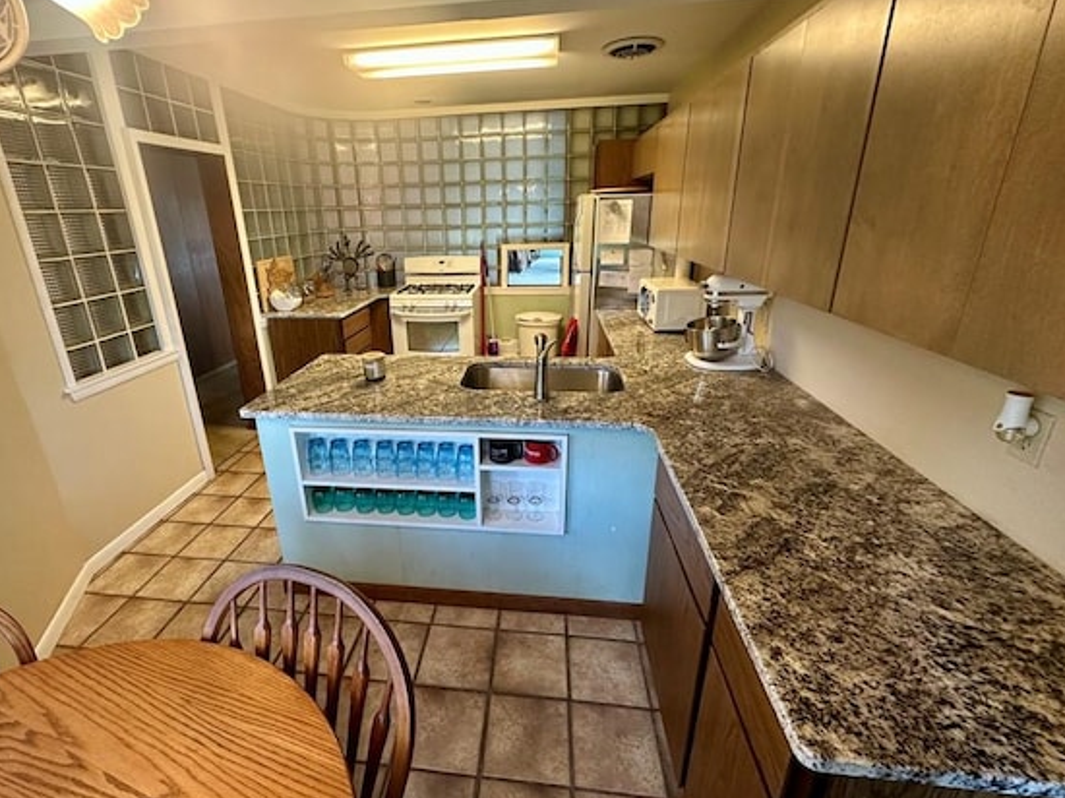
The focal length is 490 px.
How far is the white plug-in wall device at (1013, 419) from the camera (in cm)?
96.0
